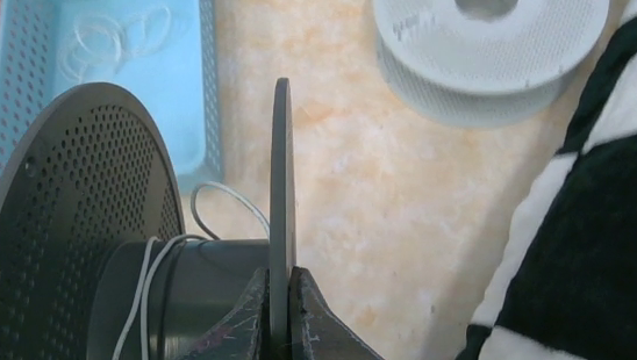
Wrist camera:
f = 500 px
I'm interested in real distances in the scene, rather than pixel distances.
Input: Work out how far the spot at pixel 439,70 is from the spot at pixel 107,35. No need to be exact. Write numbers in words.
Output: three hundred eighty-two millimetres
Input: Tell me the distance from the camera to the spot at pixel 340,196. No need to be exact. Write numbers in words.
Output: four hundred seventy-nine millimetres
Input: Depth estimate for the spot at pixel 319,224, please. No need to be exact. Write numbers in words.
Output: four hundred seventy-one millimetres
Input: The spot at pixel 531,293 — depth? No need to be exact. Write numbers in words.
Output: three hundred eight millimetres
